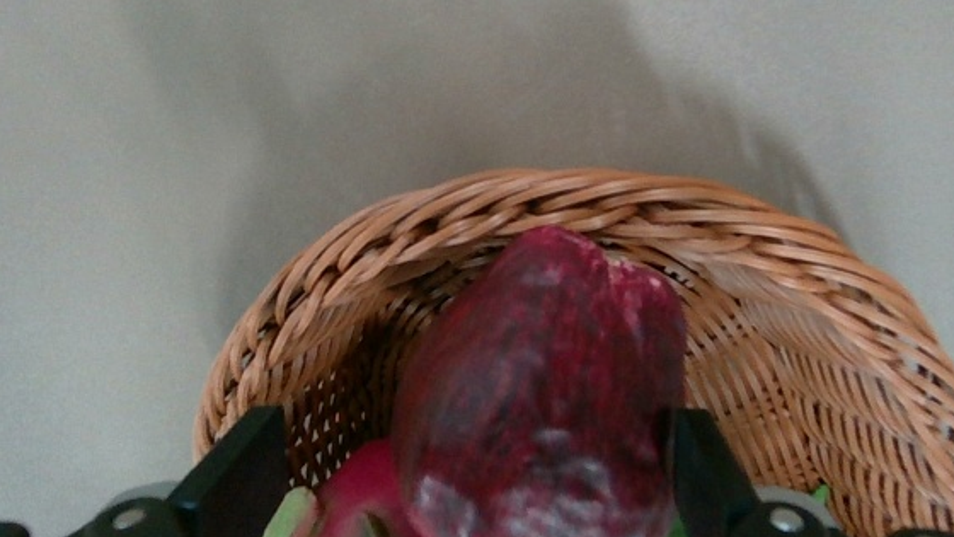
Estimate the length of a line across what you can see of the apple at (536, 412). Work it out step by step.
True size ≈ 6.5 cm
Endpoints: (396, 403), (661, 420)
Apparent size = √((661 - 396)² + (420 - 403)²) = 266 px
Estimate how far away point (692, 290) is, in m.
0.230
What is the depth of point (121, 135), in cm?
23.3
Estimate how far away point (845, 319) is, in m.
0.170
